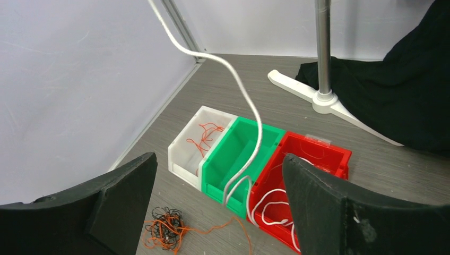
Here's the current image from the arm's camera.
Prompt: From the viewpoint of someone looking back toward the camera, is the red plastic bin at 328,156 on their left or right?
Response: left

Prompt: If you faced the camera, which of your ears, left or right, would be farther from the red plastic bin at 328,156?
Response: right

